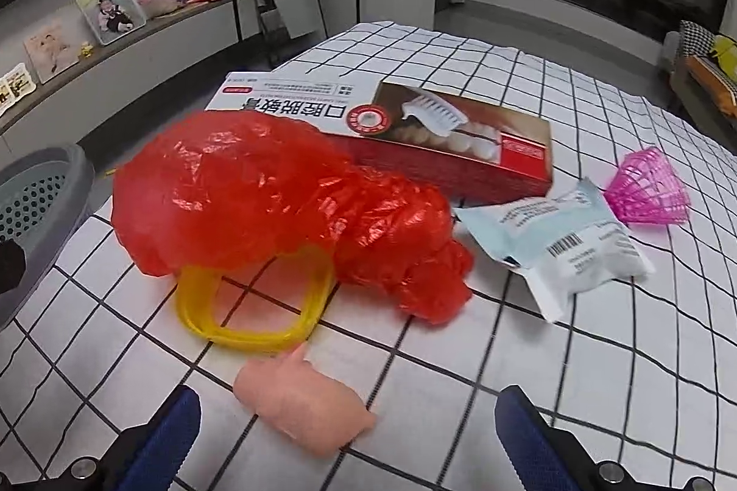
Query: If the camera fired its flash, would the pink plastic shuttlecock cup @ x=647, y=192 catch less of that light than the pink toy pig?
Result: yes
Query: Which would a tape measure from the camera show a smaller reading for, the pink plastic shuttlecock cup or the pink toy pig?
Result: the pink toy pig
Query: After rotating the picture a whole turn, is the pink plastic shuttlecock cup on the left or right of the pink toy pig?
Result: right
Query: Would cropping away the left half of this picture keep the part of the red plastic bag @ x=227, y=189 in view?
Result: no
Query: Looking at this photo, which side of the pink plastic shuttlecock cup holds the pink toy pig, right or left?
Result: left
